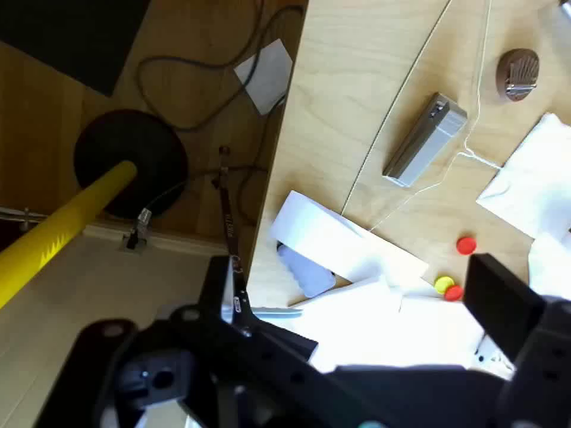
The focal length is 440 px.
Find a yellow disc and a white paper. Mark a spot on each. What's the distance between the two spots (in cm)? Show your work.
Yellow disc: pixel (445, 281), depth ≈ 73.0 cm
White paper: pixel (323, 236), depth ≈ 67.1 cm
Difference in the image plane ≈ 22.5 cm
Depth difference = 73.0 − 67.1 = 5.9 cm
Straight-line distance = √(difference in the image plane² + depth difference²) = √(22.5² + 5.9²) = 23.3 cm
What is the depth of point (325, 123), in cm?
62.8
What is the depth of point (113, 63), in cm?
121.1
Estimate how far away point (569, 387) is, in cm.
8.1
